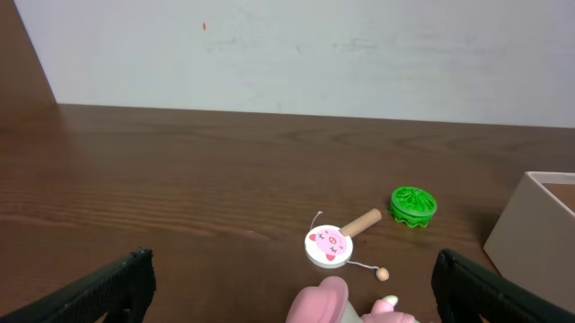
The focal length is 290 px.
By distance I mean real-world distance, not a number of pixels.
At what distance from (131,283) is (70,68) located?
27.15 inches

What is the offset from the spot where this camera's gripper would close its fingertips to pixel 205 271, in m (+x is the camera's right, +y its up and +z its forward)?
(-0.082, -0.073, 0.188)

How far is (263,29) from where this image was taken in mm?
527

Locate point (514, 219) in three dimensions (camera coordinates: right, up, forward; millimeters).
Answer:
(211, -54, 272)

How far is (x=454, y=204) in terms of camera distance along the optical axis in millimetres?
380

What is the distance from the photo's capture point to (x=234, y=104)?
61.2cm

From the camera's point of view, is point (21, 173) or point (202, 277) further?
point (21, 173)

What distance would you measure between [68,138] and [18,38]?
0.779 ft

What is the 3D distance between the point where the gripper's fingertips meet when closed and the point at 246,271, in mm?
207

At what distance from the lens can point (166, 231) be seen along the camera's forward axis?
326mm

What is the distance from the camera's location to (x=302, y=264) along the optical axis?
0.293 meters

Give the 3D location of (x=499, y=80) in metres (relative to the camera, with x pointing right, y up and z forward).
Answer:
(0.395, 0.155, 0.546)

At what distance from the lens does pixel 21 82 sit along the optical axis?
0.559 m

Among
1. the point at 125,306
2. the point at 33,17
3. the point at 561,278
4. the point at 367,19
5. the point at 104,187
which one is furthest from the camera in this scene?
the point at 33,17

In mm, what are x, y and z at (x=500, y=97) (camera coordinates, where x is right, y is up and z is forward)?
(409, 126, 562)

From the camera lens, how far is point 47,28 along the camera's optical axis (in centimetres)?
55.4

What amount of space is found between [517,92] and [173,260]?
65.7cm

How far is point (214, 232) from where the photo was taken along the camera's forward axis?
327 mm

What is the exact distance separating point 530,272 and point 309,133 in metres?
0.371

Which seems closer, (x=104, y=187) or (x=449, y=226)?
(x=449, y=226)

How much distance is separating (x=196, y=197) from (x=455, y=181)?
365mm

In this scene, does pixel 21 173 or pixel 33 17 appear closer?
pixel 21 173

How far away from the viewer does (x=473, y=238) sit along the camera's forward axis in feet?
1.081

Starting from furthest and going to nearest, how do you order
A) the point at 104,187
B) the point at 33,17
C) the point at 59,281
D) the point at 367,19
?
the point at 33,17 → the point at 367,19 → the point at 104,187 → the point at 59,281

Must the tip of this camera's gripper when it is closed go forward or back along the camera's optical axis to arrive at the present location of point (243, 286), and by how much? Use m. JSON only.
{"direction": "forward", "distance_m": 0.175}

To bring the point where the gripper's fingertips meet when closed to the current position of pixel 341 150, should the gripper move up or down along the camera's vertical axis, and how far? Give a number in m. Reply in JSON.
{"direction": "up", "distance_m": 0.054}
